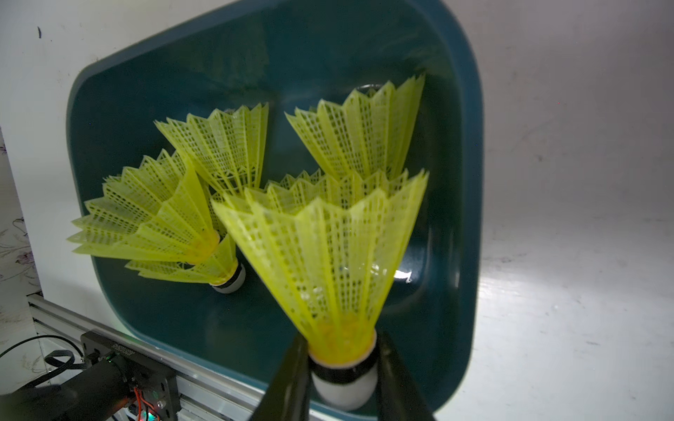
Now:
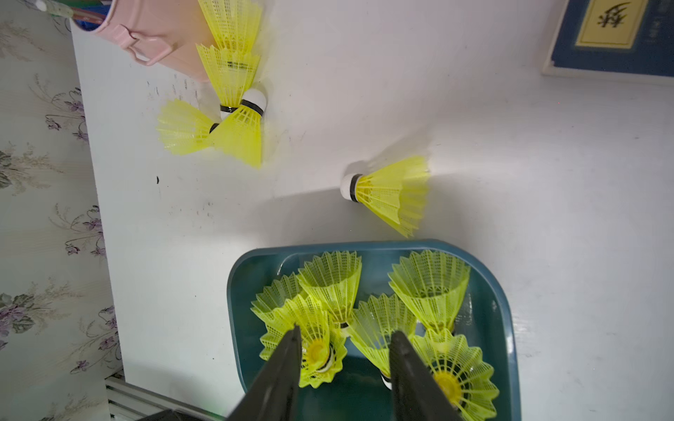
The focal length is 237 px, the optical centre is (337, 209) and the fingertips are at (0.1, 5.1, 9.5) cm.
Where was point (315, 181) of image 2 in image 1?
out of view
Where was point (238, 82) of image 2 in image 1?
out of view
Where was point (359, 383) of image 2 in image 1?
[265, 298]
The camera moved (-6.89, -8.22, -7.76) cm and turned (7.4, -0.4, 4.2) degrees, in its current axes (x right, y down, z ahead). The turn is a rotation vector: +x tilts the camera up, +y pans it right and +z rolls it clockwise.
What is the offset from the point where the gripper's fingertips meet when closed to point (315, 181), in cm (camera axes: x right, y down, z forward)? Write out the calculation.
In image 1: out of view, so can't triangulate
Estimated depth ≈ 26.0 cm
Right of the camera ≈ -2.4 cm
Down from the camera ≈ -2.9 cm
Offset = (right, down, depth) - fingertips = (-2.4, -2.9, 26.0) - (0.1, 5.1, 9.5) = (-2.5, -8.0, 16.5) cm
Is that point where the fingertips would close? no
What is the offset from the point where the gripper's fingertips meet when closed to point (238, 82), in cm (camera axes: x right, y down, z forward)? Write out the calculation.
In image 1: out of view, so can't triangulate
Estimated depth ≈ 25.7 cm
Right of the camera ≈ -10.7 cm
Down from the camera ≈ -12.9 cm
Offset = (right, down, depth) - fingertips = (-10.7, -12.9, 25.7) - (0.1, 5.1, 9.5) = (-10.8, -18.0, 16.2) cm
Is that point where the fingertips would close? no
